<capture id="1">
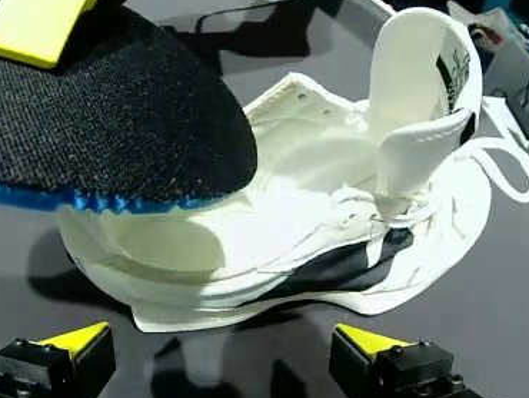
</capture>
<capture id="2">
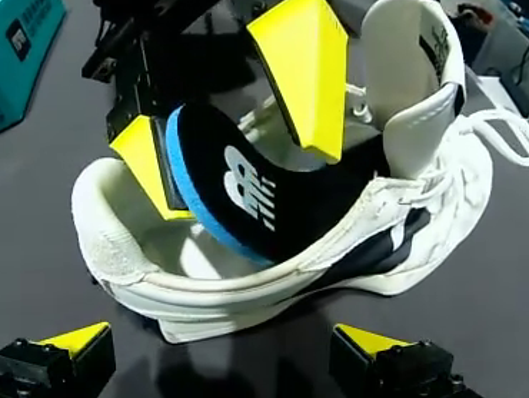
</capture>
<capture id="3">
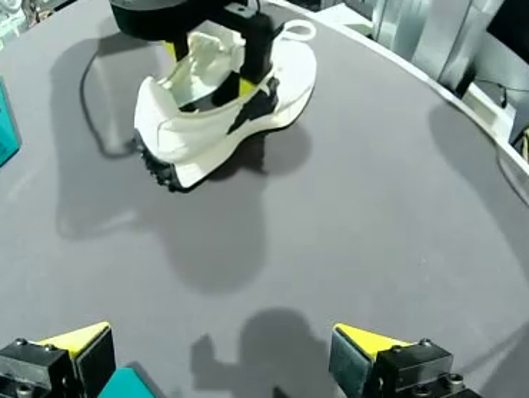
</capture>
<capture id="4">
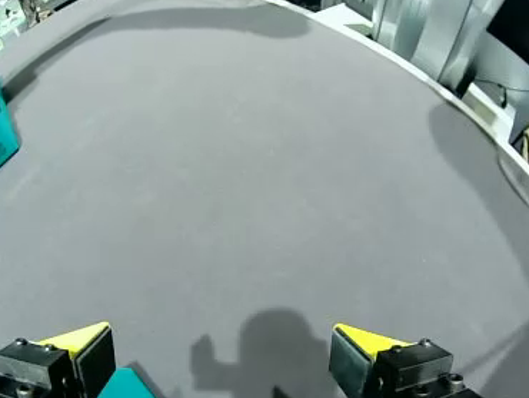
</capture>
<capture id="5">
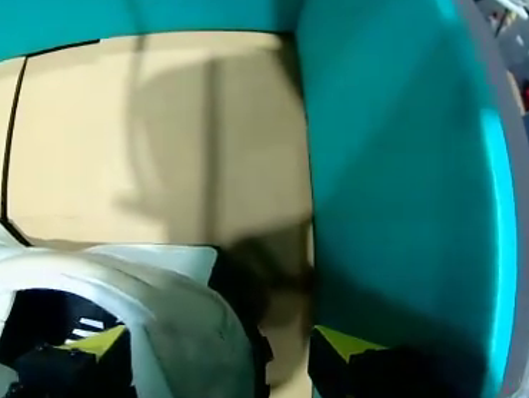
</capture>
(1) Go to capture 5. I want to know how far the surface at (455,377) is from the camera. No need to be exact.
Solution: Approximately 6cm.
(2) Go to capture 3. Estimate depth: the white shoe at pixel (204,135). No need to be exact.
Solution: Approximately 31cm.
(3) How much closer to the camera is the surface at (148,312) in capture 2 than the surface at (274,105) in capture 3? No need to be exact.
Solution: 23cm.
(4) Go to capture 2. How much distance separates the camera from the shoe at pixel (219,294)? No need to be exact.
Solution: Approximately 11cm.
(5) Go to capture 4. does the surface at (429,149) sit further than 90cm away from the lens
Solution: No.
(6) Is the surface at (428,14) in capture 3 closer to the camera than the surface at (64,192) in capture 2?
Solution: No.
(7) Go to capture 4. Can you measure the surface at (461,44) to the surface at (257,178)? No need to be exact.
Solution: Approximately 75cm.
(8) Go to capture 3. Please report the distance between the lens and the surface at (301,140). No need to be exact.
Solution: Approximately 39cm.
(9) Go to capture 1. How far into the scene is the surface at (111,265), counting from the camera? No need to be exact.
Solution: Approximately 11cm.
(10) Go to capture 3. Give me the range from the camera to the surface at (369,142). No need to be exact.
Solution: Approximately 39cm.
